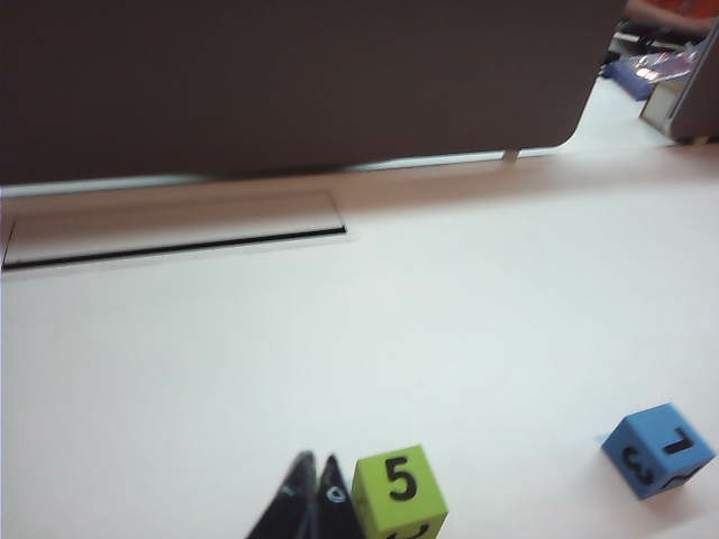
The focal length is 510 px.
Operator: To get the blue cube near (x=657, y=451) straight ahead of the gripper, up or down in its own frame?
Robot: Go down.
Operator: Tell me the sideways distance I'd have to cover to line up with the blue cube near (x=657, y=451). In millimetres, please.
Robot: Estimate: 229 mm to the right.
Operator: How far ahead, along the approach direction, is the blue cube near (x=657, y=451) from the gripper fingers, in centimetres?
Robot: Roughly 21.4 cm ahead of the tips.
